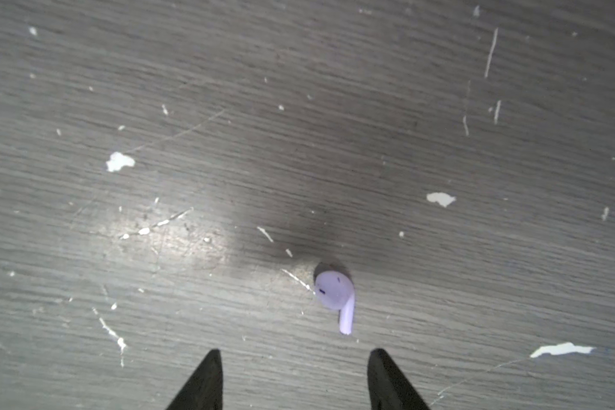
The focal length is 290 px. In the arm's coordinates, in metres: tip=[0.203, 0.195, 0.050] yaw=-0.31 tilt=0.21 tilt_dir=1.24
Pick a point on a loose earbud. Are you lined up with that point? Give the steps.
Loose earbud: at (334, 295)
Where the gripper would land: (294, 291)
Offset right in the picture ≈ 0.018 m
Offset up in the picture ≈ 0.004 m
Picture right, in the arm's axes = (cos(yaw), sin(yaw)) = (cos(-0.31), sin(-0.31)) = (0.952, -0.305)
Picture up, in the arm's axes = (-sin(yaw), cos(yaw)) = (0.305, 0.952)
Move = offset right * picture right + offset up * picture up = 0.018 * (0.952, -0.305) + 0.004 * (0.305, 0.952) = (0.018, -0.002) m
Goal = tip + move = (0.203, 0.195) + (0.018, -0.002) = (0.221, 0.193) m
Distance to move = sqrt(0.018^2 + (-0.002)^2) = 0.018 m
Lined up (within 0.02 m)? 0.018 < 0.02, so yes
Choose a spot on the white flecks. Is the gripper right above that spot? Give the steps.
White flecks: at (119, 162)
Where the gripper would land: (294, 291)
Offset right in the picture ≈ -0.070 m
Offset up in the picture ≈ 0.057 m
Picture right, in the arm's axes = (cos(yaw), sin(yaw)) = (cos(-0.31), sin(-0.31)) = (0.952, -0.305)
Picture up, in the arm's axes = (-sin(yaw), cos(yaw)) = (0.305, 0.952)
Move = offset right * picture right + offset up * picture up = -0.070 * (0.952, -0.305) + 0.057 * (0.305, 0.952) = (-0.049, 0.076) m
Goal = tip + move = (0.203, 0.195) + (-0.049, 0.076) = (0.154, 0.271) m
Distance to move = sqrt((-0.049)^2 + 0.076^2) = 0.090 m
Lined up (within 0.02 m)? 0.090 >= 0.02, so no
